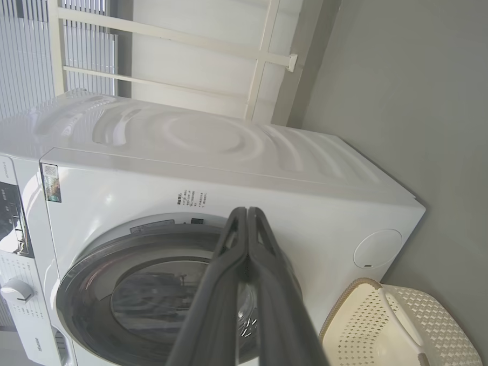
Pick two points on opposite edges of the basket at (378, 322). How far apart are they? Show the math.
Actual size ≈ 23.5 cm
Opposite edges: (325, 322), (455, 322)
Apparent size = 455 - 325 = 130 px
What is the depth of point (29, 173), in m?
0.376
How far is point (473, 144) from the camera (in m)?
0.433
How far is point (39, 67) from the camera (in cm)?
107.6
